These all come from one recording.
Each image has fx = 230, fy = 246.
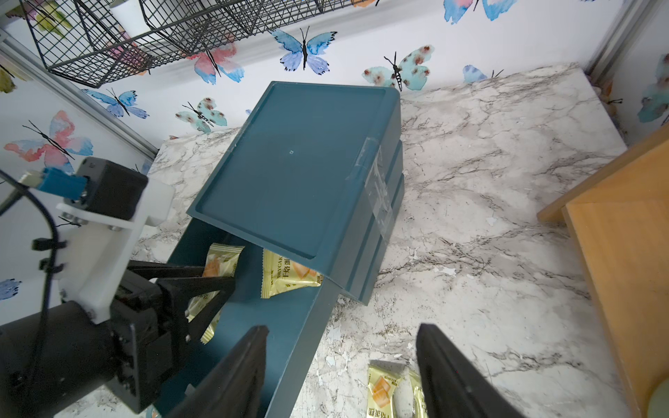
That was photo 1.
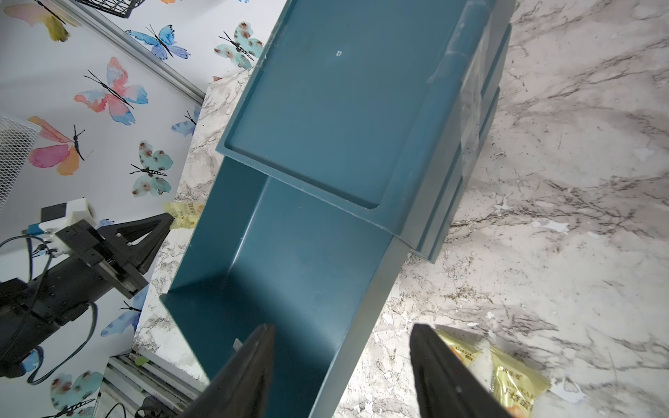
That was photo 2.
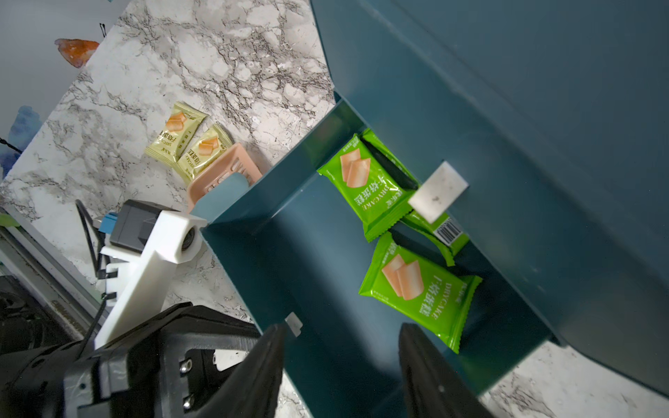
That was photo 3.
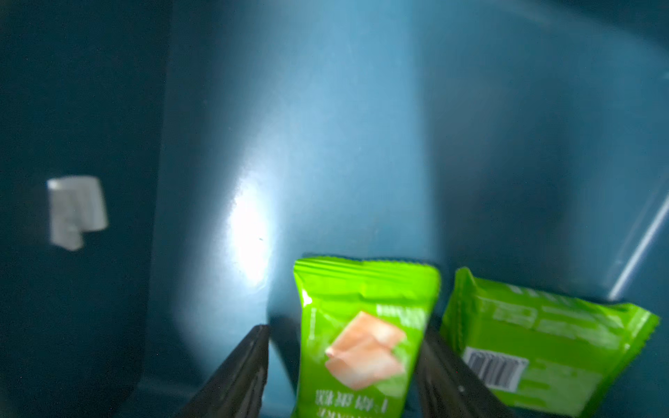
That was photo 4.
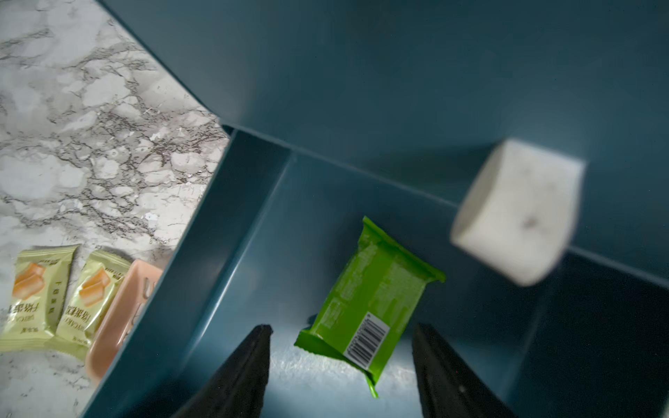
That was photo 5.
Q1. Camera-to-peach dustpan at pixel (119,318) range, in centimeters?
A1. It's 21 centimetres away.

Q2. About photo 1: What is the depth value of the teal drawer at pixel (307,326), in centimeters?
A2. Its depth is about 20 centimetres.

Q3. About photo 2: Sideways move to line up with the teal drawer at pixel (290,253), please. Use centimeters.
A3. 5 centimetres left, approximately.

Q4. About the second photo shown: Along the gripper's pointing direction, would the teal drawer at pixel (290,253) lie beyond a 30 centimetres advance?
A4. No.

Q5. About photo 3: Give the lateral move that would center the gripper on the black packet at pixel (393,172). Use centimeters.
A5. Maybe 5 centimetres right.

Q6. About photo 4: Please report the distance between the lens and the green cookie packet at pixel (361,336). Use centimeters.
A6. The camera is 8 centimetres from the green cookie packet at pixel (361,336).

